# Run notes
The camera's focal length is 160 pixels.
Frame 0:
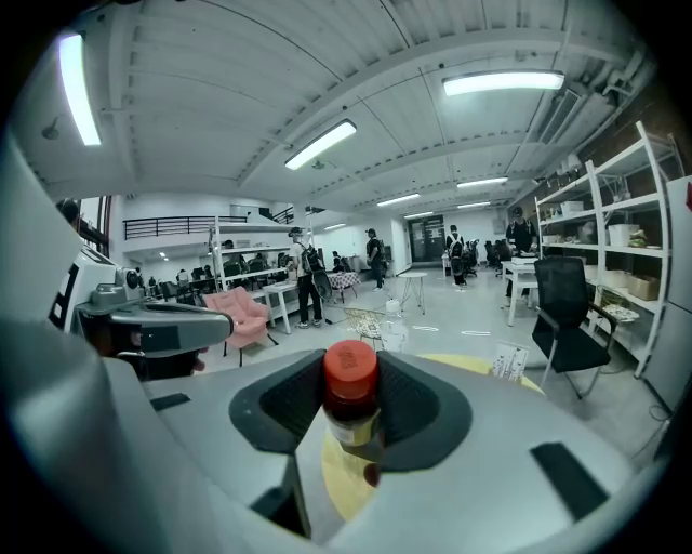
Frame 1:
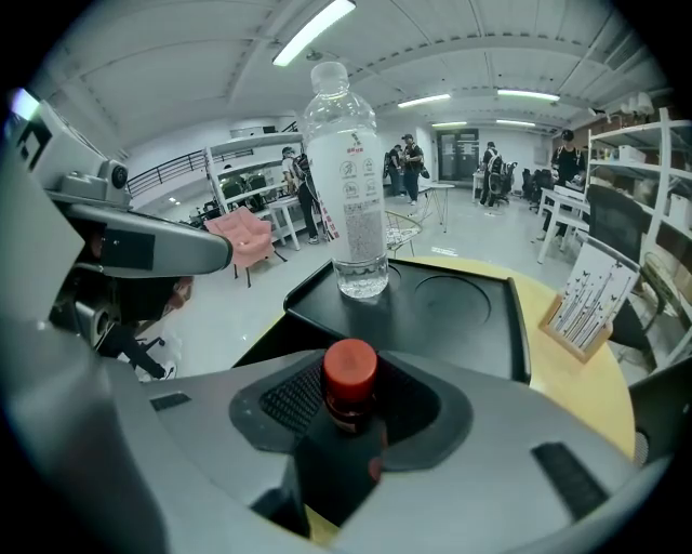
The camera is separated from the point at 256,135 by 1.97 meters.
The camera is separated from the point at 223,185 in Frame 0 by 2.65 meters.
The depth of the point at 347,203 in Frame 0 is 5.10 meters.
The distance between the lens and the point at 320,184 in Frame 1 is 0.13 meters.
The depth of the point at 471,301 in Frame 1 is 0.15 meters.
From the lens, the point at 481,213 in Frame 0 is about 4.50 meters away.
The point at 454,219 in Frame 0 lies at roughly 4.91 meters from the camera.
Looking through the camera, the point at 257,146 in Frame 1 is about 2.42 meters away.
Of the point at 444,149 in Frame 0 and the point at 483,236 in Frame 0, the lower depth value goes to the point at 444,149 in Frame 0.
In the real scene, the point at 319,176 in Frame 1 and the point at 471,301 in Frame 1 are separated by 0.20 meters, point to point.
